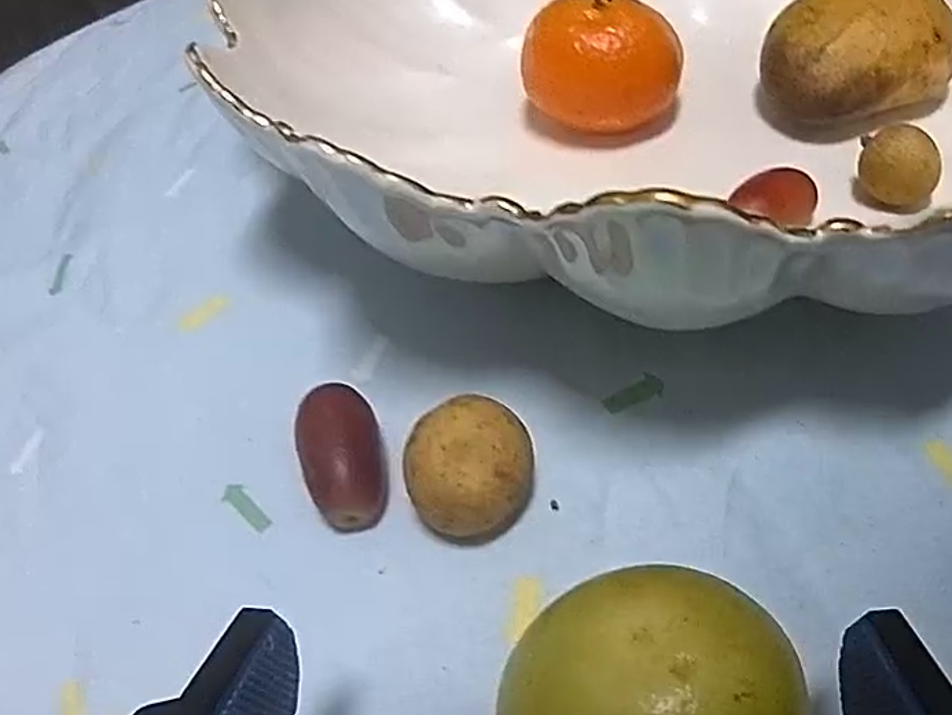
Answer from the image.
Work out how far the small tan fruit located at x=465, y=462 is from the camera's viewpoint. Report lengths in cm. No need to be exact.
16 centimetres.
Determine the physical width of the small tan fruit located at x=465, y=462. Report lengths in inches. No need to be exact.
1 inch.
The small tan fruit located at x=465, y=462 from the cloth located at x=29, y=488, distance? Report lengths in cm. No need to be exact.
12 centimetres.
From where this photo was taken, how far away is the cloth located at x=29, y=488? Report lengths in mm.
178 millimetres.
